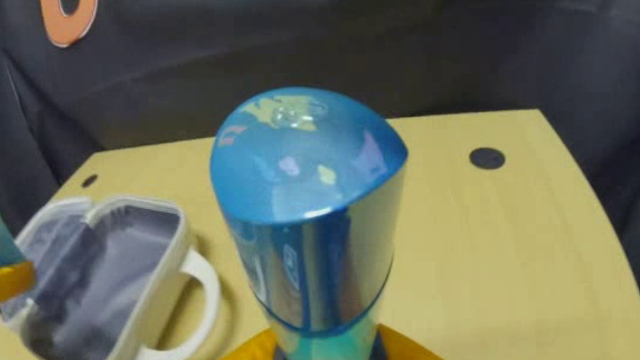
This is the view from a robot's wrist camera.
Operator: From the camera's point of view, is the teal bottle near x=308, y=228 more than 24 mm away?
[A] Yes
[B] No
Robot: [A]
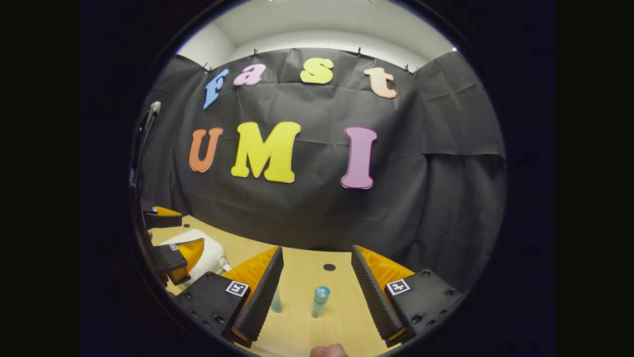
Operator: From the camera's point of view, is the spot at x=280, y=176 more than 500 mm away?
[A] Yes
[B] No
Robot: [A]
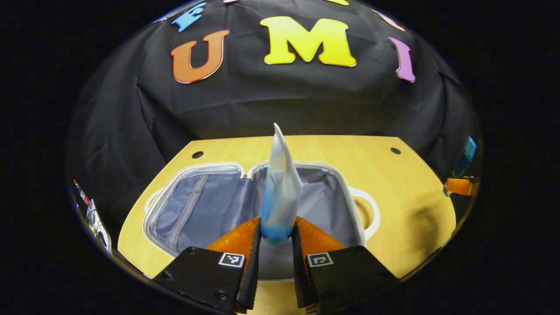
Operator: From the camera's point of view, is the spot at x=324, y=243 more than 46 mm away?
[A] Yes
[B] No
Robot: [A]
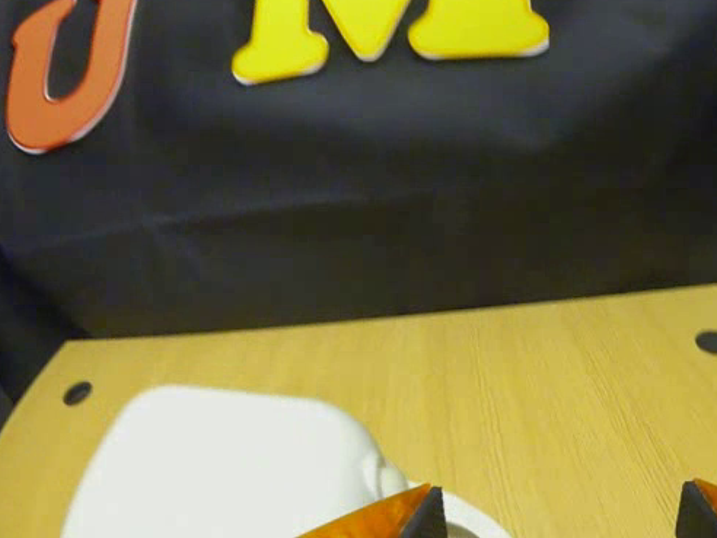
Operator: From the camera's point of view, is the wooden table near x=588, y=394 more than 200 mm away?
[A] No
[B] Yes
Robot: [B]
